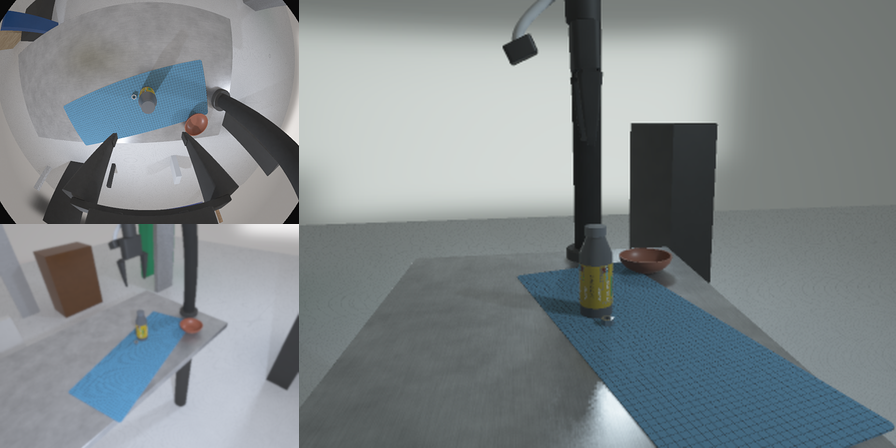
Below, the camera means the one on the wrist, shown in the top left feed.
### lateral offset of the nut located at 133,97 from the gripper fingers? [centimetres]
That's 5.3 cm to the left.

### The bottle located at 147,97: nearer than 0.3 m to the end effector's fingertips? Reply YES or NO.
YES

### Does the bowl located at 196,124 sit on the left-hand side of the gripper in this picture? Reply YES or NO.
NO

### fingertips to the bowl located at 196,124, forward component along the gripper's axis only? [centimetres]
The bowl located at 196,124 is 25.0 cm ahead.

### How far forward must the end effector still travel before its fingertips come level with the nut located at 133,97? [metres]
Looks like 0.238 m.

